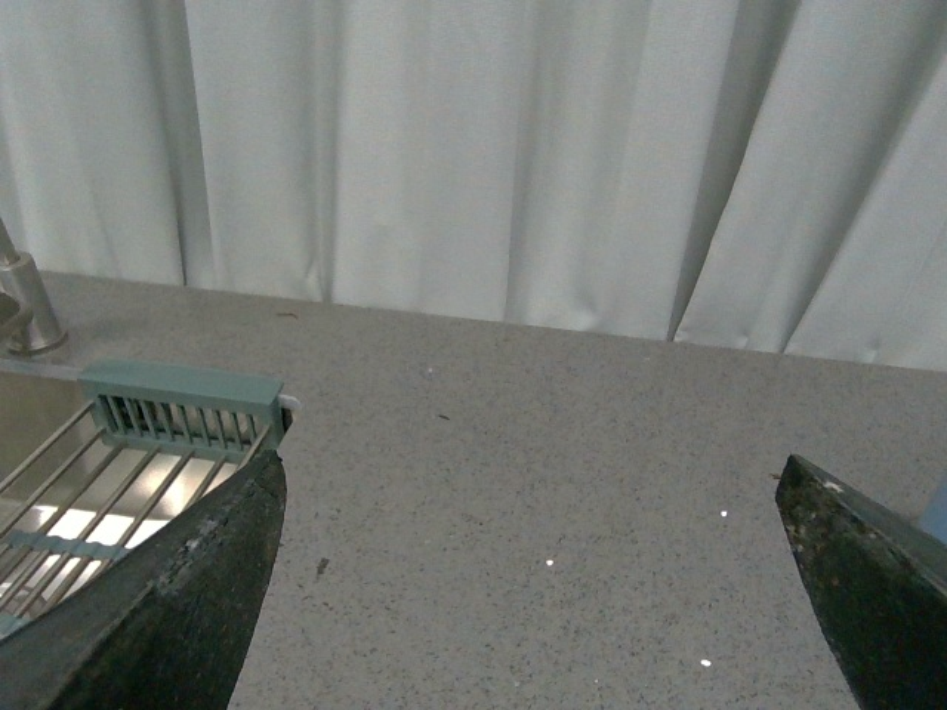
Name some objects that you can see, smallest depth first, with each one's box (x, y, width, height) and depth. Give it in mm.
blue object: [917, 478, 30, 66]; 393 mm
metal sink: [0, 361, 238, 277]; 472 mm
white curtain: [0, 0, 947, 370]; 547 mm
green dish rack: [0, 359, 297, 279]; 548 mm

